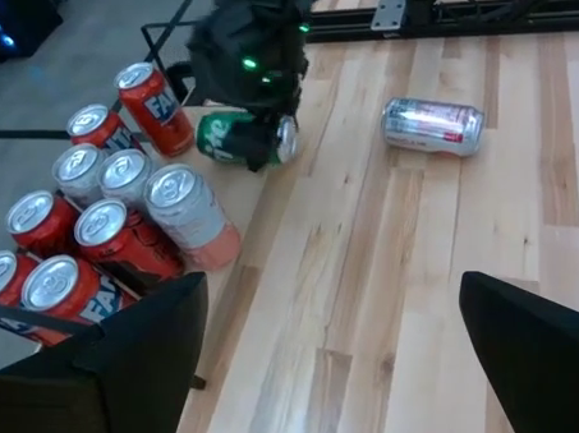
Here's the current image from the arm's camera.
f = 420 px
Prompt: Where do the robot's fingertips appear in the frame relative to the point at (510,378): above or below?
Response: Above.

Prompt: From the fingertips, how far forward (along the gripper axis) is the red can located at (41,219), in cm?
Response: 29.4 cm.

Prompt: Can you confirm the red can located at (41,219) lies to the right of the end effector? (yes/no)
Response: No.

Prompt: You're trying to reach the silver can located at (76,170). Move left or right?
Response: Left.

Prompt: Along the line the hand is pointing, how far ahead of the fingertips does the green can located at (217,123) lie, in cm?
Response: 37.7 cm.

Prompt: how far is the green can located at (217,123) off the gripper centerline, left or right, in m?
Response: 0.101 m left.

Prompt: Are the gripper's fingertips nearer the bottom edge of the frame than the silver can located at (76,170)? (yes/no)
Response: Yes.

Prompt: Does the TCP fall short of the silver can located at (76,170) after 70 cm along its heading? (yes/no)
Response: No.

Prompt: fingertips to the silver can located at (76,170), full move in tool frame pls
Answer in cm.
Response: 25.4 cm left, 5.0 cm down, 34.4 cm forward.

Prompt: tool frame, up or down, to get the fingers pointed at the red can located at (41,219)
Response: Down.

